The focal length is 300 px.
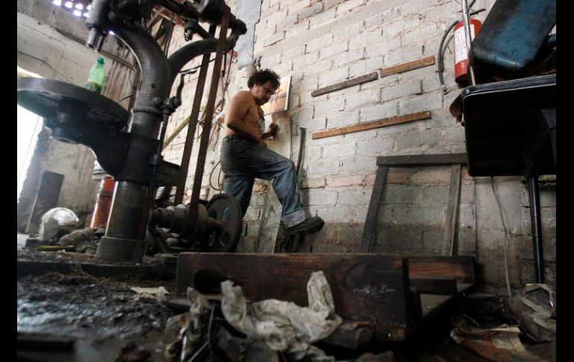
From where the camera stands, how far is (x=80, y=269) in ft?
4.14

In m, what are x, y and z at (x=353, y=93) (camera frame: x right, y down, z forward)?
(0.61, -0.80, 2.73)

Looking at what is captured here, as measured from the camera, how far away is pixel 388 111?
249 centimetres

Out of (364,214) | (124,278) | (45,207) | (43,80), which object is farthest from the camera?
(45,207)

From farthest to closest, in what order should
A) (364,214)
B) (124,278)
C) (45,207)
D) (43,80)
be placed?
(45,207) > (364,214) > (124,278) > (43,80)

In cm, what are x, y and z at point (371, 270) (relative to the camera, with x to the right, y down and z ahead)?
(23, 24, 80)

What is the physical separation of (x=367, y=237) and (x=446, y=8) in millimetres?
1955

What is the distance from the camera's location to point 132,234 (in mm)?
1562

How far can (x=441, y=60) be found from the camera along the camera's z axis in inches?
90.5

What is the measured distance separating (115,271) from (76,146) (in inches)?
191

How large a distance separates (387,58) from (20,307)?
2804mm

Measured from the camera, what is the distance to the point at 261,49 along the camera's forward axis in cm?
363

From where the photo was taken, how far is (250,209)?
3062mm

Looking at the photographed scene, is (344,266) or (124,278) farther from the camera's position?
(124,278)

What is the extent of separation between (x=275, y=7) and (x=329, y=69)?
1.35 m

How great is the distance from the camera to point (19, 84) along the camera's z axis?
114 cm

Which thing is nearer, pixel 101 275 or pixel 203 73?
pixel 101 275

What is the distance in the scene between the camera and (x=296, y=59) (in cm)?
326

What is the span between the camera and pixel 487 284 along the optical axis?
181 centimetres

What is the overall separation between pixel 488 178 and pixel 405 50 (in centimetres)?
128

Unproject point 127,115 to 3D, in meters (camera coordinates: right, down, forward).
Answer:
(-0.79, -0.32, 1.46)

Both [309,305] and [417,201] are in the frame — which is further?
[417,201]

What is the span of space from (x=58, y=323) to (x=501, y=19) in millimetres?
1759
